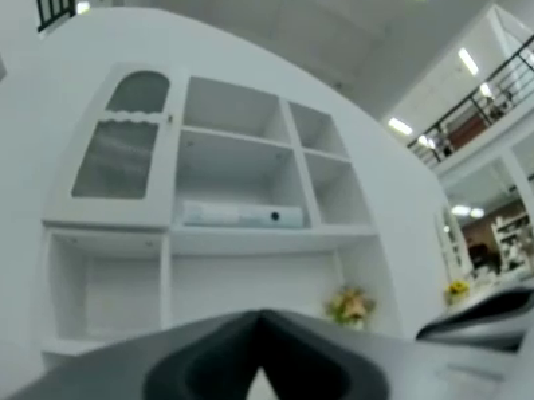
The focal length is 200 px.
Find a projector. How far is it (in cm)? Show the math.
Location: (239, 216)
Edge pixels: (180, 212), (303, 218)
Span in the image = √((303 - 180)² + (218 - 212)²) = 123 px
Real span ≈ 32.7 cm
Depth = focal length · real span / span in the image = 200 · 32.7 / 123 = 53.2 cm
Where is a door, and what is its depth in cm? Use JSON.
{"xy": [124, 142], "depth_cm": 47.1}
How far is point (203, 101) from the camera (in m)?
0.80
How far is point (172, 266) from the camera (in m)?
0.61
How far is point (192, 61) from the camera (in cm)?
120.6
